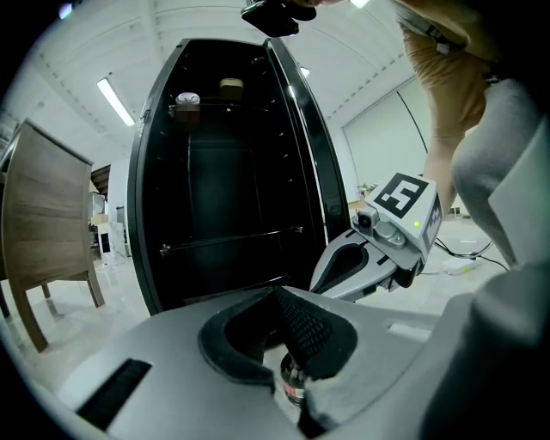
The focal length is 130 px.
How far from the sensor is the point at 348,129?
313.8cm

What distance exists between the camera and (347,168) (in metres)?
3.374

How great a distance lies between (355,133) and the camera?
118.45 inches

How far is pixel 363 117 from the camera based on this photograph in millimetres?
2657

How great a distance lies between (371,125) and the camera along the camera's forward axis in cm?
254.9

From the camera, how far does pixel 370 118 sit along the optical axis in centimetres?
249.2

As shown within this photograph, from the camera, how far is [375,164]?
280.1 centimetres

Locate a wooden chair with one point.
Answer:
(51, 233)

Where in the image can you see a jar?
(187, 102)

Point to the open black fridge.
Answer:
[224,173]

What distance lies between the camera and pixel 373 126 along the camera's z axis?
2.521 m
